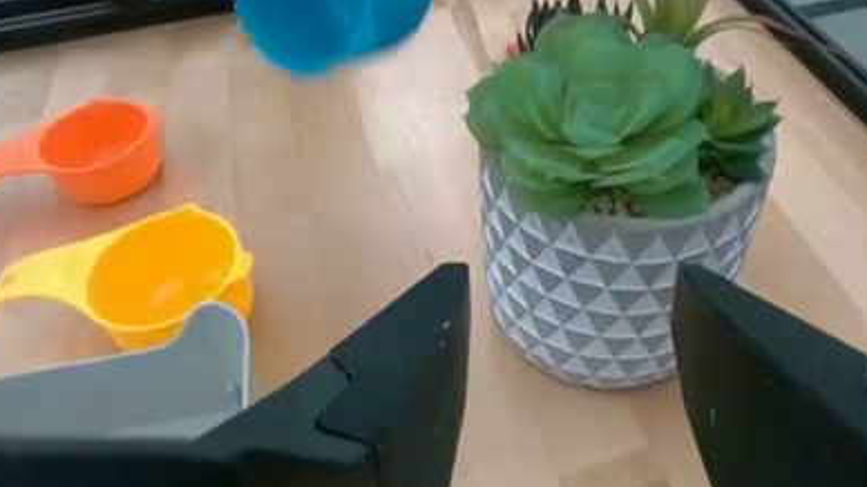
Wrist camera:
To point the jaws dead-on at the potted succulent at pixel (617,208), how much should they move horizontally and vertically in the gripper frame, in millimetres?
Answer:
Move the gripper 33 mm to the right and 55 mm down.
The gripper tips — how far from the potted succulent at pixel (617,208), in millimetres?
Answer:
Close to 180 mm.
